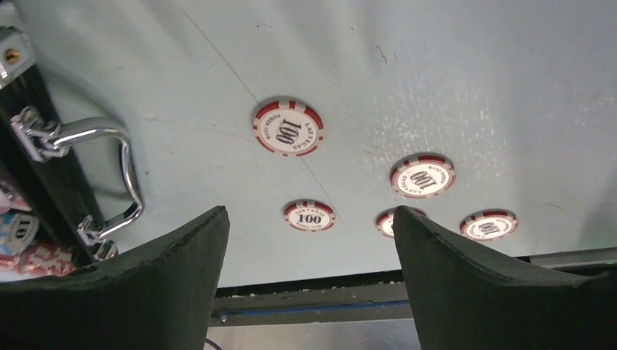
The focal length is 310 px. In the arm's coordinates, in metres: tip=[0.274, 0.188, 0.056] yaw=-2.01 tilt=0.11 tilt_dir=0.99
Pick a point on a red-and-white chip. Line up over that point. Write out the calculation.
Red-and-white chip: pixel (288, 124)
Going straight down, the gripper lands at: (318, 141)
Offset right in the picture ≈ -0.017 m
Offset up in the picture ≈ 0.012 m
Picture right, in the arm's axes = (cos(yaw), sin(yaw)) = (cos(-2.01), sin(-2.01)) = (-0.425, -0.905)
Picture up, in the arm's axes = (-sin(yaw), cos(yaw)) = (0.905, -0.425)
Move = offset right × picture right + offset up × picture up = -0.017 × (-0.425, -0.905) + 0.012 × (0.905, -0.425) = (0.018, 0.010) m
Target = tip + move = (0.274, 0.188) + (0.018, 0.010) = (0.292, 0.198) m
Length of the move = √(0.018² + 0.010²) = 0.021 m
Lined up before moving (within 0.02 m)? 0.021 ≥ 0.02, so no
